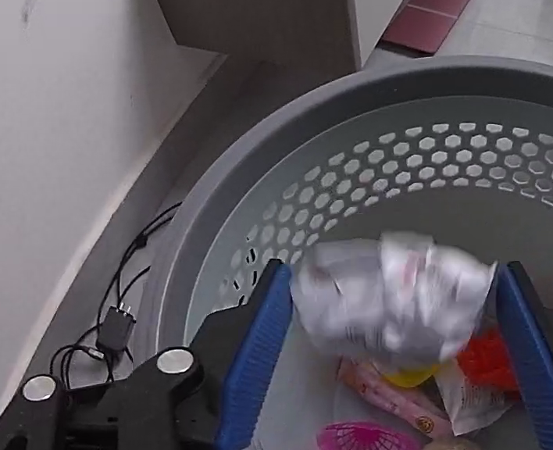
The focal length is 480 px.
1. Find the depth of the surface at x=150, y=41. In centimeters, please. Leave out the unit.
66.8
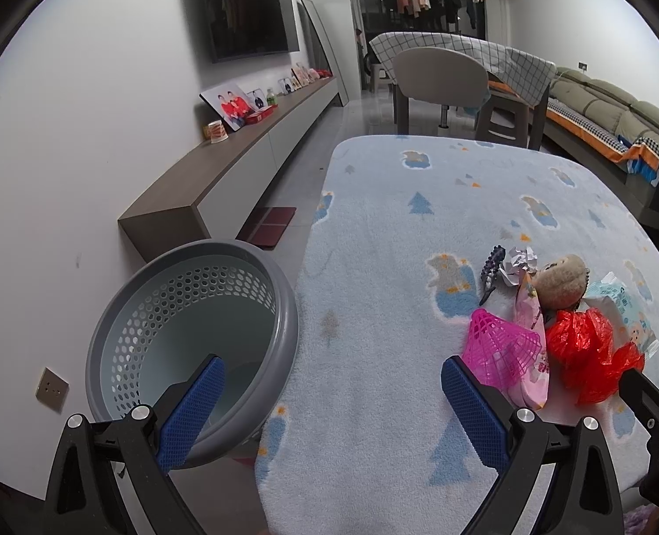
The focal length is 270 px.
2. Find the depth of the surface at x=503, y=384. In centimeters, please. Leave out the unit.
15.5
